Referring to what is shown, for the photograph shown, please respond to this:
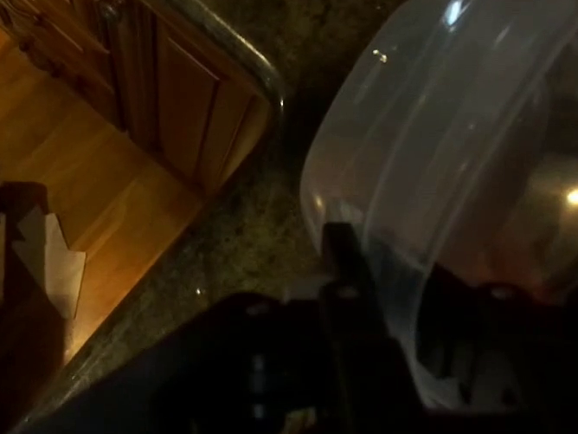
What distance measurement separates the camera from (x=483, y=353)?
10.8 cm

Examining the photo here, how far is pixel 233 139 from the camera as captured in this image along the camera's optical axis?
2.691ft

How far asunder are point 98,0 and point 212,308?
709mm

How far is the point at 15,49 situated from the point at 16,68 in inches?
1.84

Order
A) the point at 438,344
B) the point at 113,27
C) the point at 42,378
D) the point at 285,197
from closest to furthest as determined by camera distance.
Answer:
the point at 438,344
the point at 285,197
the point at 113,27
the point at 42,378

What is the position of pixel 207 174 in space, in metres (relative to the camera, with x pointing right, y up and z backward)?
(-0.148, 0.076, -1.130)

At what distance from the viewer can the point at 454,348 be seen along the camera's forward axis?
11.2 cm

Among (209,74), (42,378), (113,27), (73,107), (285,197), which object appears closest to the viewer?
(285,197)

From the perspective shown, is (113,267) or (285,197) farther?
(113,267)

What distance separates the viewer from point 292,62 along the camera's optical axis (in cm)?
55.9

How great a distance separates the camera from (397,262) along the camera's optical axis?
5.81 inches

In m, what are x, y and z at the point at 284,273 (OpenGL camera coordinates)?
(-0.005, -0.046, -0.527)

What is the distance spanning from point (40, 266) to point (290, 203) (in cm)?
102.2

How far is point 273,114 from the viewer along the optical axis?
552mm

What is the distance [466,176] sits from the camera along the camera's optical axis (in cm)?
13.9

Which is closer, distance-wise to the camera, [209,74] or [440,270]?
[440,270]

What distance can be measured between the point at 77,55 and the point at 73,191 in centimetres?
45.1

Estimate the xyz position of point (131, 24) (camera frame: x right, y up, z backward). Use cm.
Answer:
(-18.4, 22.3, -72.2)

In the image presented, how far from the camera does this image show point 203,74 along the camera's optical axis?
0.676 metres

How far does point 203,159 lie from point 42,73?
63.7cm

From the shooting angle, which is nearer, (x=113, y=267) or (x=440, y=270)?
(x=440, y=270)

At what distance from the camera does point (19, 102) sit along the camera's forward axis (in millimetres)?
1428

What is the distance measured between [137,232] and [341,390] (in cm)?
139.8
